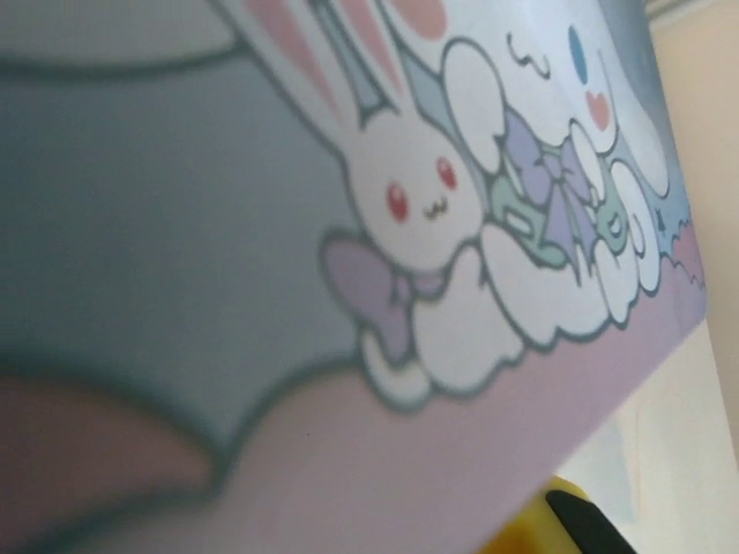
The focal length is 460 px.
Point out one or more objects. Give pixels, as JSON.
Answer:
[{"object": "tin", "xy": [348, 174]}]

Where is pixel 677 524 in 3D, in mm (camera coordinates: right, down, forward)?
(204, 165, 299)

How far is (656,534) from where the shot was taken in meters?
0.27

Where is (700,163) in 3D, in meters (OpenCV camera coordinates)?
(0.396, -0.136, 0.538)

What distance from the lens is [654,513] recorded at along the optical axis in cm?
27.2

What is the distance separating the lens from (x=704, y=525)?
348 millimetres

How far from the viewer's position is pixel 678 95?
55.9cm

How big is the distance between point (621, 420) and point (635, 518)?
0.05m

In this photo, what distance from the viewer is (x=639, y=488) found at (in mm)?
260

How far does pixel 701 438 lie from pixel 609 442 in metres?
0.23

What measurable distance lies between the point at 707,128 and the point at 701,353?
27.7 cm

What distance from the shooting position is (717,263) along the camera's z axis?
52.0 cm

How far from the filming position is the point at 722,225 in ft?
1.71

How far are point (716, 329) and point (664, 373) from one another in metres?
0.25

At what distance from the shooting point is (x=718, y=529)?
1.233 ft
